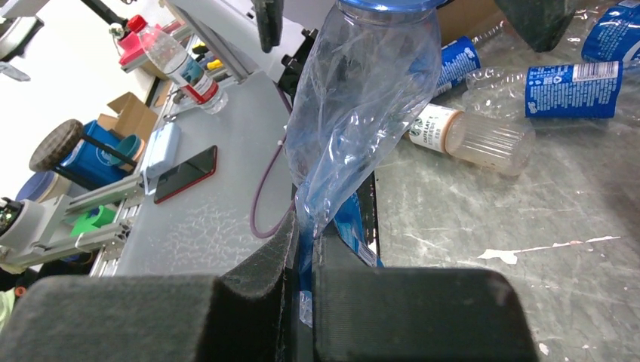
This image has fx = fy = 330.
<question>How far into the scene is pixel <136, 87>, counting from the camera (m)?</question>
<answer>Roughly 2.966 meters.</answer>
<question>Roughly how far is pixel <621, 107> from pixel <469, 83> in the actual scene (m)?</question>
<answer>Roughly 0.155 meters.</answer>
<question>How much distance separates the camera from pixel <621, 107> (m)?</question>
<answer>Roughly 0.340 meters.</answer>
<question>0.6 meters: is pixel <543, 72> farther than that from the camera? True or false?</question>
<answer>False.</answer>
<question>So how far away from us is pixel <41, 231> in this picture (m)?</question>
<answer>Roughly 0.720 meters.</answer>
